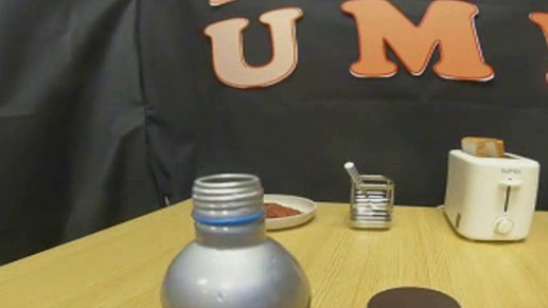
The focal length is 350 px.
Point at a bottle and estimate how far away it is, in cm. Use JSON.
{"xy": [234, 305], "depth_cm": 14.2}
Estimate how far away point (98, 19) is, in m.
1.00
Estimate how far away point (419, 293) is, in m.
0.35
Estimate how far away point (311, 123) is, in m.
0.95
